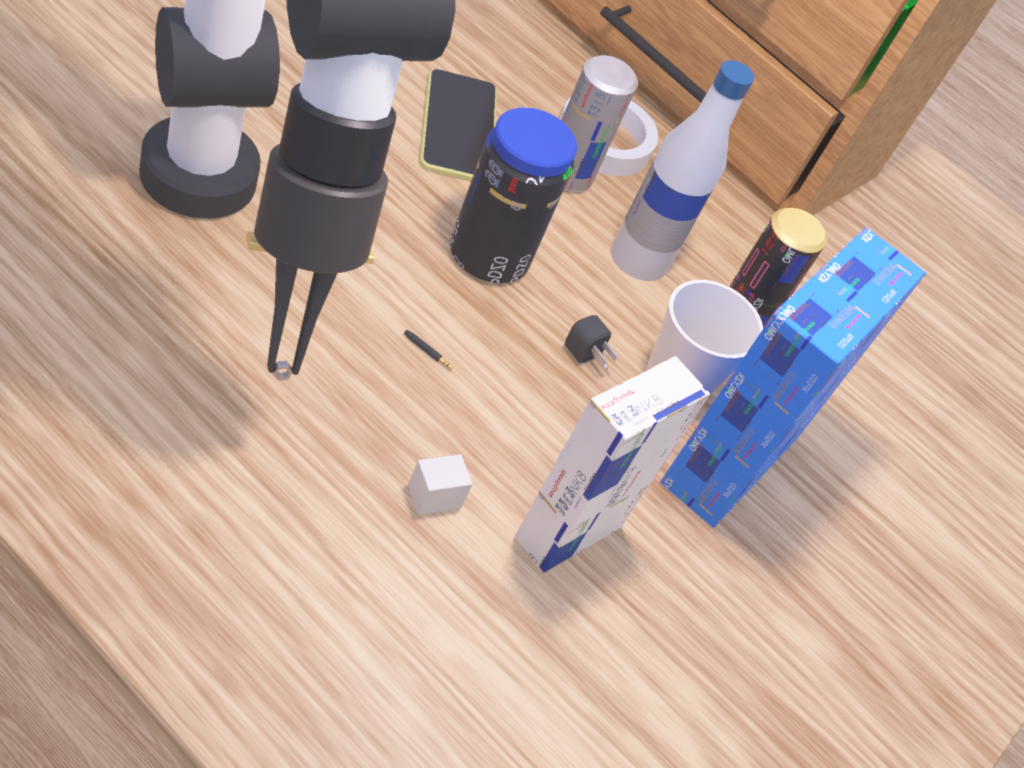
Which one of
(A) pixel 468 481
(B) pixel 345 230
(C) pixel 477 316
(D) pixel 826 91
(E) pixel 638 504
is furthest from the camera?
(D) pixel 826 91

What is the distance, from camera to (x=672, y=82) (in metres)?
1.41

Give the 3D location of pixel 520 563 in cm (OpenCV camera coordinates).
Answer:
(0.7, 13.9, 103.8)

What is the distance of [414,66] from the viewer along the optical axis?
137.0 cm

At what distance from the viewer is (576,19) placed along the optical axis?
1.46 meters

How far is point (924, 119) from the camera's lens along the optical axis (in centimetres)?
320.4

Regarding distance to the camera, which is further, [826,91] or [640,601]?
[826,91]

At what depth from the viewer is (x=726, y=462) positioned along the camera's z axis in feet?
3.50

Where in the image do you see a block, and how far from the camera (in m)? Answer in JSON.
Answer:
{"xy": [439, 484], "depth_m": 1.018}

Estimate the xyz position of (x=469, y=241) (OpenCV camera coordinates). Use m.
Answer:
(-0.038, -0.126, 1.182)

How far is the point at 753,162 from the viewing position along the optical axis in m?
1.38

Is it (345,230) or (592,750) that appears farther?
(592,750)

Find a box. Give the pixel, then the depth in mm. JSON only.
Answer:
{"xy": [790, 374], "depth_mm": 979}

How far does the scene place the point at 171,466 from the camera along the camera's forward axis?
100.1 centimetres

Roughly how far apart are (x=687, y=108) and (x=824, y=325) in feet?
1.66

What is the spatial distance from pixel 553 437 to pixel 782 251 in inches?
10.29

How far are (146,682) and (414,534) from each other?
9.08 inches

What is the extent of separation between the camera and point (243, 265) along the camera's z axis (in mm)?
1141

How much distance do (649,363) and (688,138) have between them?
0.20 meters
